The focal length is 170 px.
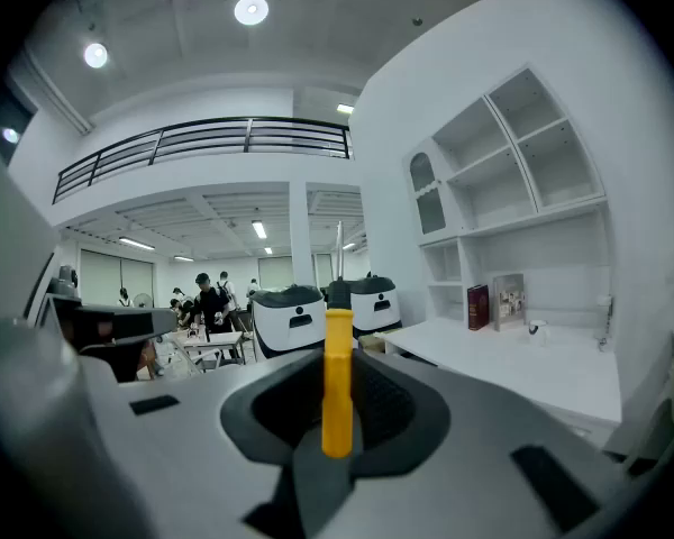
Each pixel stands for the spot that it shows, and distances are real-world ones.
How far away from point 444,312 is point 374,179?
1.640m

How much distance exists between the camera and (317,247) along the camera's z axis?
535.7 cm

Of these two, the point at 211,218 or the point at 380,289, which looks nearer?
the point at 380,289

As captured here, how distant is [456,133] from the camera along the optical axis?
2.355ft

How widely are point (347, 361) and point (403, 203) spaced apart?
164.7 centimetres

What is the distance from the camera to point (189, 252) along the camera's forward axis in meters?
4.247

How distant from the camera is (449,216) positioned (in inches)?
31.13

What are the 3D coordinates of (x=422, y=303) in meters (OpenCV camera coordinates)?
(0.747, 0.301, 1.371)

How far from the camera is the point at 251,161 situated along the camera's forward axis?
177.5cm

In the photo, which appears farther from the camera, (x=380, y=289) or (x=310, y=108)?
(x=310, y=108)

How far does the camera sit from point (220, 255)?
469.9 centimetres

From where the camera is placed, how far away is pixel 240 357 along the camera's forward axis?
2079 mm

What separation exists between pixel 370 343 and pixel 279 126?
3.120 meters

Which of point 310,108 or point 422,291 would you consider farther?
point 310,108

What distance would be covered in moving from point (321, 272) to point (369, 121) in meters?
4.517

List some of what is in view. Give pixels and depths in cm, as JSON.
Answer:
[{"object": "yellow-handled screwdriver", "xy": [337, 372], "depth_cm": 10.1}]

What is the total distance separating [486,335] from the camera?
0.636 meters

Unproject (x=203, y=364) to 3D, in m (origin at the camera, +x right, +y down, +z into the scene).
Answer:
(-1.838, 1.320, 1.823)
